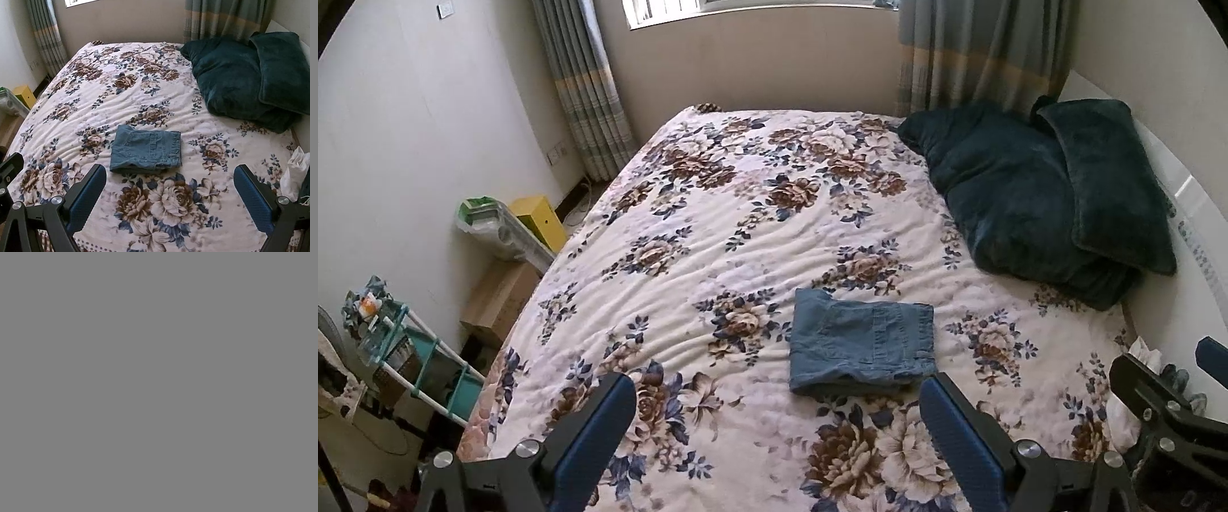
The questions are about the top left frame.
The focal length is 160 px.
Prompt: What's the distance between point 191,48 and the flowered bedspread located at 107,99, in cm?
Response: 85.0 centimetres

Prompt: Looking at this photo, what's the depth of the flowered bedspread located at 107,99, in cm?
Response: 107.9 centimetres

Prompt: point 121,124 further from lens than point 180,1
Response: no

